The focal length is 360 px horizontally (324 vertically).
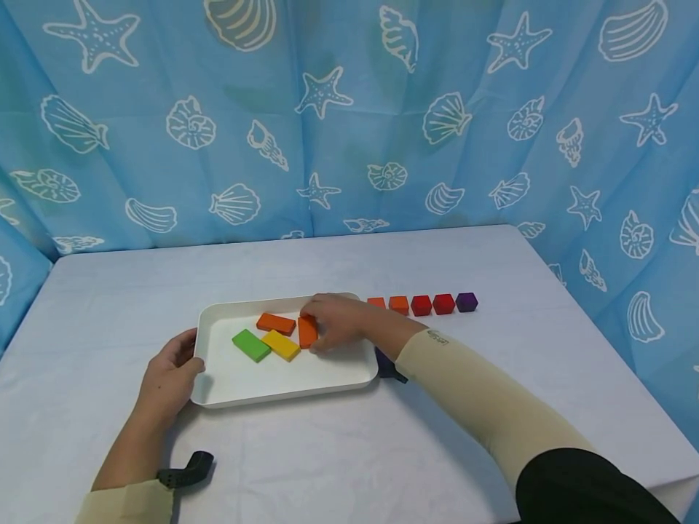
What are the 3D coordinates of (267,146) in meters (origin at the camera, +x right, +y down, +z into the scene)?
(-0.143, -0.222, 0.635)

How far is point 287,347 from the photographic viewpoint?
0.588 metres

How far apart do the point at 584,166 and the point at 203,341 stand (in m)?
0.824

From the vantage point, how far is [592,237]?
74.4 cm

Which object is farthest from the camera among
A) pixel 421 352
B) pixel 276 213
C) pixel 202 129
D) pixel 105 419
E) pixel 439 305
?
pixel 276 213

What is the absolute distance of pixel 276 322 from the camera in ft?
2.043

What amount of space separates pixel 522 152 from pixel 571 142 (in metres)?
0.096

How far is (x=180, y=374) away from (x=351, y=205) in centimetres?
47.1

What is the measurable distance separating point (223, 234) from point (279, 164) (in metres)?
0.227

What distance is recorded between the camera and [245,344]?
59.2cm

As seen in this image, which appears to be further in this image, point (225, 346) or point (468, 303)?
point (468, 303)

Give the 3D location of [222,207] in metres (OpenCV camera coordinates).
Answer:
(-0.248, -0.118, 0.718)

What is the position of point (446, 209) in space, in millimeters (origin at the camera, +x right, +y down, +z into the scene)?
(218, -130, 810)

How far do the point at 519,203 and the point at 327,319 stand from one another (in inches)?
23.03

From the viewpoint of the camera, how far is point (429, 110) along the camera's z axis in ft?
2.058

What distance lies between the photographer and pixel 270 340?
1.960 ft

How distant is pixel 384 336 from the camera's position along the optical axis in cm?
49.1

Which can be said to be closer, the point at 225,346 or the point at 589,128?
the point at 225,346

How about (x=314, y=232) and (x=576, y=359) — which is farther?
(x=314, y=232)

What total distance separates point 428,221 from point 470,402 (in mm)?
521

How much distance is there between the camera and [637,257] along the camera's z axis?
61.8 centimetres

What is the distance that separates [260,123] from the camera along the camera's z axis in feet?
1.984

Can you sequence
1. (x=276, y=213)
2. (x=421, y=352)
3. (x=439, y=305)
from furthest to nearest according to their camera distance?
1. (x=276, y=213)
2. (x=439, y=305)
3. (x=421, y=352)
